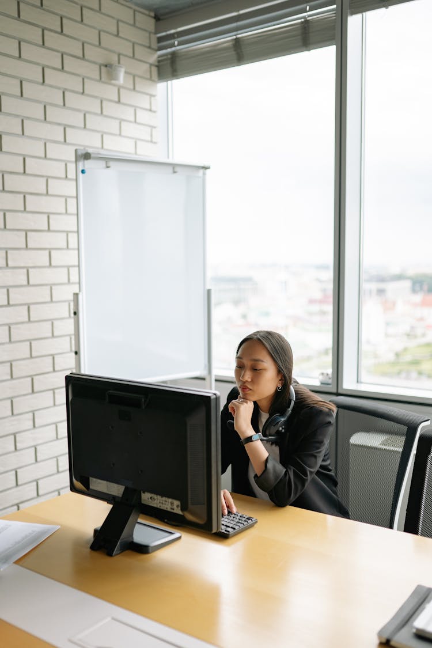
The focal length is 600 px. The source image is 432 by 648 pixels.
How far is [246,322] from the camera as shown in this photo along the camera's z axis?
354cm

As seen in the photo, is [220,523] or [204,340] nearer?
[220,523]

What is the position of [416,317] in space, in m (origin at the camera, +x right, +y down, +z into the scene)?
(0.95, -0.03, 2.84)

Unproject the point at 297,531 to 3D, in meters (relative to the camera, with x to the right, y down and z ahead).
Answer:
(0.22, 0.55, 1.60)

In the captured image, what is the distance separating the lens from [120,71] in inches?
130

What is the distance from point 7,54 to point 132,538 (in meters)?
2.34

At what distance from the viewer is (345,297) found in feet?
9.70

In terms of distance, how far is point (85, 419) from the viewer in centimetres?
159

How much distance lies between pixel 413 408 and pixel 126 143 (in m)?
2.15

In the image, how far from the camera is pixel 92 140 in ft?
10.7

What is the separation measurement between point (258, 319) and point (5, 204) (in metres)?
1.50

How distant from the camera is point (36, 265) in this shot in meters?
2.98

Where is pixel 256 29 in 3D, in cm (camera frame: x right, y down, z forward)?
(22, -159, 325)

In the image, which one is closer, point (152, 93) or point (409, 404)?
point (409, 404)

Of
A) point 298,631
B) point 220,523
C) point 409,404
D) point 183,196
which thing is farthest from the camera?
point 183,196

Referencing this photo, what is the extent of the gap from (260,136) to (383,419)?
2.02 m

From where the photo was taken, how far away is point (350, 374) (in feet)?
9.95

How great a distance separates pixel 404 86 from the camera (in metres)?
2.82

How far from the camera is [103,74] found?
3.30 meters

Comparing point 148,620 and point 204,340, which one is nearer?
point 148,620

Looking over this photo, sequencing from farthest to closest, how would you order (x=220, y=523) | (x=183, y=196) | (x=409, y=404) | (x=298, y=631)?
(x=183, y=196), (x=409, y=404), (x=220, y=523), (x=298, y=631)

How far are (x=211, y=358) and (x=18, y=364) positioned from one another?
1.01 metres

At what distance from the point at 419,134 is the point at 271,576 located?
7.26 ft
